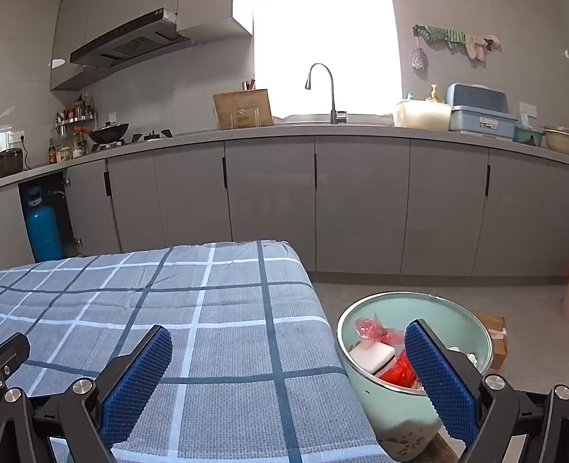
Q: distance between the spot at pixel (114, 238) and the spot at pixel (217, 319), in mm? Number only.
1605
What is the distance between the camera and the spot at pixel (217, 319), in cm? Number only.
38.8
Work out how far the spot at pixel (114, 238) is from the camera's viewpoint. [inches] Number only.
64.2
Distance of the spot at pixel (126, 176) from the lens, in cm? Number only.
148.2
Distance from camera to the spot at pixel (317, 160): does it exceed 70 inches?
no
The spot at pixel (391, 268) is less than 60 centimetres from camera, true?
no
